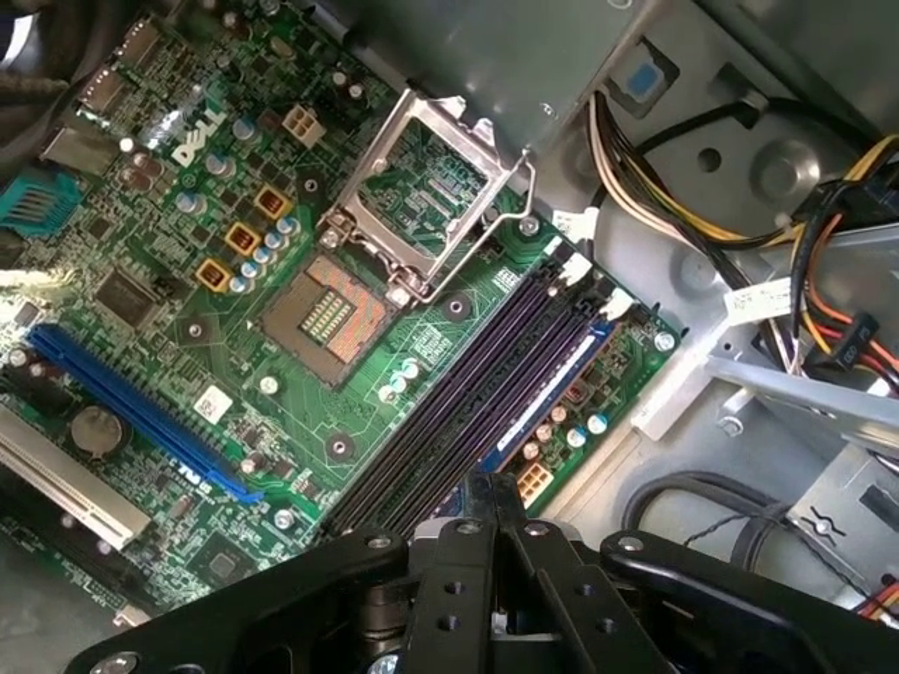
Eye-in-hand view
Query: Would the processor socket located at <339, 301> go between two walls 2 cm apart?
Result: No
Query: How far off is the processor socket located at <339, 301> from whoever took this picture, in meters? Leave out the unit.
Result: 0.222
